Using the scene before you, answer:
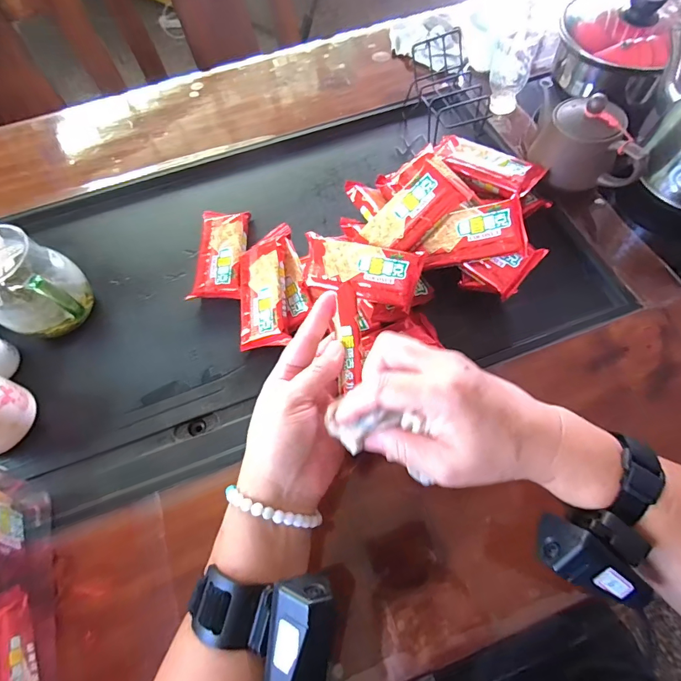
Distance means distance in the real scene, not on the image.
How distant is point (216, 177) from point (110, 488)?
38.2cm

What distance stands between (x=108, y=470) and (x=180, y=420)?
7.2 cm

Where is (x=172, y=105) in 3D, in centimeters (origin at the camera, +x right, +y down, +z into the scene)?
(-24.5, -34.3, 59.3)

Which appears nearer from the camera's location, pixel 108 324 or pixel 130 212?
pixel 108 324

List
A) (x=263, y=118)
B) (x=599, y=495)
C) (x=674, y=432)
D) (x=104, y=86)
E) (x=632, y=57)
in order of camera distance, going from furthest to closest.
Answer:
(x=104, y=86), (x=263, y=118), (x=632, y=57), (x=674, y=432), (x=599, y=495)

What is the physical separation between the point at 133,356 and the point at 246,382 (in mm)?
128

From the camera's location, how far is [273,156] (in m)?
0.538

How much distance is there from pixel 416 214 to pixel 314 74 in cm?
38.2

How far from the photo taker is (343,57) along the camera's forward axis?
61.6cm

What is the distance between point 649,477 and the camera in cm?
24.6

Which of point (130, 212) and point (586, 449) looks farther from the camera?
point (130, 212)

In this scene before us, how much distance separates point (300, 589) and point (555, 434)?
0.176 meters

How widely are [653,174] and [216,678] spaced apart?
1.914 ft

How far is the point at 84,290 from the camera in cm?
43.8

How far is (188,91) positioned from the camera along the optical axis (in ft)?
1.997

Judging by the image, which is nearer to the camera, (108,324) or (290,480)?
(290,480)

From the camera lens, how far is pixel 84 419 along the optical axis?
39.9 centimetres

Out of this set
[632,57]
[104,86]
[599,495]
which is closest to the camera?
[599,495]

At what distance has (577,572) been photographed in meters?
0.234

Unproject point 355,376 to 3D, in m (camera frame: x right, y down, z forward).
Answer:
(0.011, 0.027, 0.298)

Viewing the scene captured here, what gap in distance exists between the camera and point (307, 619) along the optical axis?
21.8 cm

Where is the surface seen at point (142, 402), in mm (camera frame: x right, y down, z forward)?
(-193, 61, 403)

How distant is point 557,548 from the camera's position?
0.238 meters
